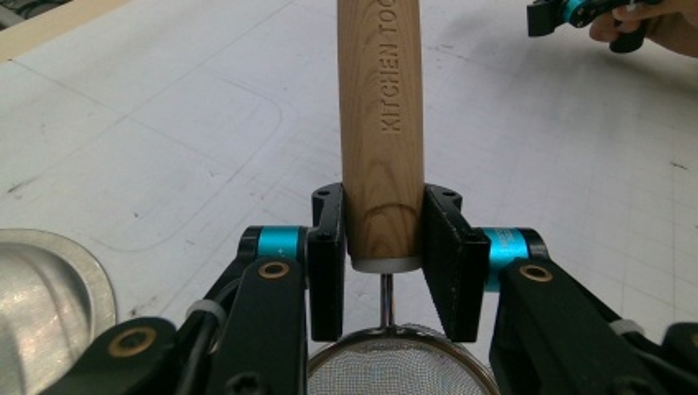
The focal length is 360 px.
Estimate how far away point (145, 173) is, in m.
0.223
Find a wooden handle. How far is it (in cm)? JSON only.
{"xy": [379, 22], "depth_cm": 8.9}
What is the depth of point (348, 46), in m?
0.088
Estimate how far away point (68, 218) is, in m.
0.201
